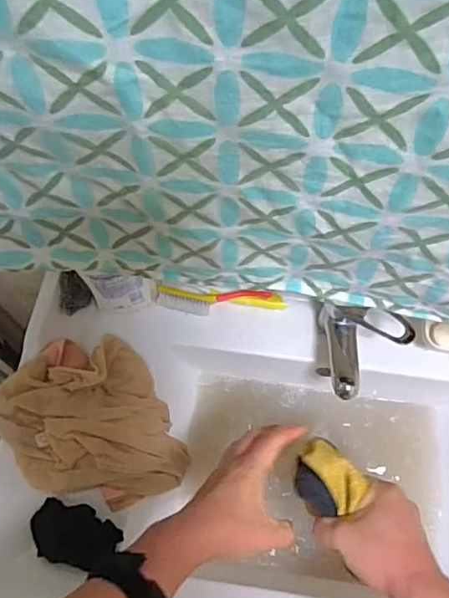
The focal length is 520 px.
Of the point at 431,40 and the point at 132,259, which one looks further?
the point at 132,259

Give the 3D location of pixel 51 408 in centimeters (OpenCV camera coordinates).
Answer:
(-22.1, 14.0, 66.2)

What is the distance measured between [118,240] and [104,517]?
1.241ft

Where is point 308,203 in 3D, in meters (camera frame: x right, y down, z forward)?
(0.054, -0.061, 0.333)

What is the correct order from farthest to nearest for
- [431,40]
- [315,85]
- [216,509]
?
[216,509]
[315,85]
[431,40]

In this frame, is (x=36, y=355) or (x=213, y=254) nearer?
(x=213, y=254)

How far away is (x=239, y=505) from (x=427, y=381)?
16.65 inches

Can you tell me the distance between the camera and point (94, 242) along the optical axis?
407mm

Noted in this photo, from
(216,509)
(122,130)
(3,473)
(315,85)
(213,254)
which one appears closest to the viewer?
(315,85)

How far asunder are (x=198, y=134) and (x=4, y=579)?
0.574 m

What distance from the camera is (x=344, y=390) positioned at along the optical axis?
61.9 cm

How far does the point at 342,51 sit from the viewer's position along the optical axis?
0.777 feet

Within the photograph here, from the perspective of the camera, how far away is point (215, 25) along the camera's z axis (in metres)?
0.233

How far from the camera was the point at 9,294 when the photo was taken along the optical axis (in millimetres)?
1038

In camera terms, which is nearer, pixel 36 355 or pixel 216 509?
pixel 216 509

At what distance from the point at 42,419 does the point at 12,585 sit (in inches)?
7.48

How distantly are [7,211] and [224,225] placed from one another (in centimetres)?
15.9

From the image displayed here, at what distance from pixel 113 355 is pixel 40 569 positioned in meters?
0.271

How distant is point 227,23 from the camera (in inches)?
9.13

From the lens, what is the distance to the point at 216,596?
622 mm

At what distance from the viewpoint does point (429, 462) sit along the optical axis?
0.757m

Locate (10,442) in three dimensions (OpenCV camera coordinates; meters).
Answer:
(-0.265, 0.177, 0.641)

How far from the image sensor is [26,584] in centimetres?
60.8
